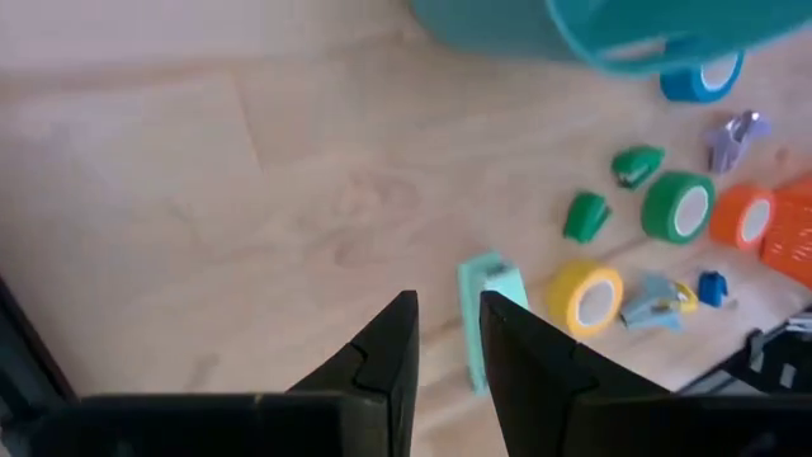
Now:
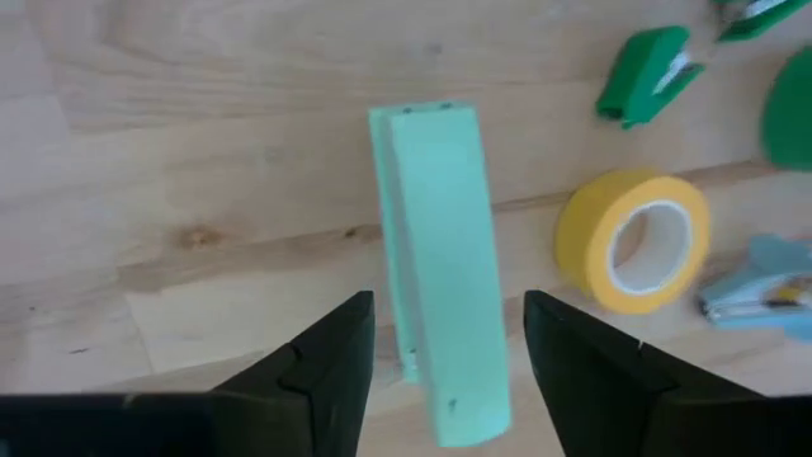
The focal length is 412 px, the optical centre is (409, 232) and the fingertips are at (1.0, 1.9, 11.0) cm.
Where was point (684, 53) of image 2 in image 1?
[603, 204]
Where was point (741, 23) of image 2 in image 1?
[627, 183]
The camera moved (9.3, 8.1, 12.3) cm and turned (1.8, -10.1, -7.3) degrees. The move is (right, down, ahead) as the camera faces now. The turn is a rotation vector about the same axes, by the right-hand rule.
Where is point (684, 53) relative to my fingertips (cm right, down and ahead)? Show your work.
Match in image 1: (603, 204)
Lens distortion: small
Corrected for the turn = (603, 204) rotated by (-1.8, 10.1, 7.3) degrees = (702, 247)
Disparity in y = 247 - 53 = 194 px
Pixels from centre = 247 - 232 = 15 px
Depth = (focal length * move down - pixels from centre * move ahead) / disparity = (412 * 8.1 - 15 * 12.3) / 194 = (3337.2 - 184.5) / 194 = 3152.7 / 194 = 16.3 cm
Right of the camera ≈ 11.0 cm
Down from the camera ≈ -7.2 cm
Offset = (right, down, depth) - fingertips = (11.0, -7.2, 16.3) - (1.0, 1.9, 11.0) = (10.0, -9.1, 5.3) cm
Between the fingers? no
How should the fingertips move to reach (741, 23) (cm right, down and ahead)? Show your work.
Match in image 1: (627, 183)
Lens distortion: small
Corrected for the turn = (627, 183) rotated by (-1.8, 10.1, 7.3) degrees = (734, 227)
Disparity in y = 227 - 23 = 204 px
Pixels from centre = 227 - 232 = -5 px
Depth = (focal length * move down - pixels from centre * move ahead) / disparity = (412 * 8.1 - (-5) * 12.3) / 204 = (3337.2 - (-61.5)) / 204 = 3398.7 / 204 = 16.7 cm
Right of the camera ≈ 13.7 cm
Down from the camera ≈ -8.6 cm
Offset = (right, down, depth) - fingertips = (13.7, -8.6, 16.7) - (1.0, 1.9, 11.0) = (12.7, -10.5, 5.7) cm
Between the fingers? no
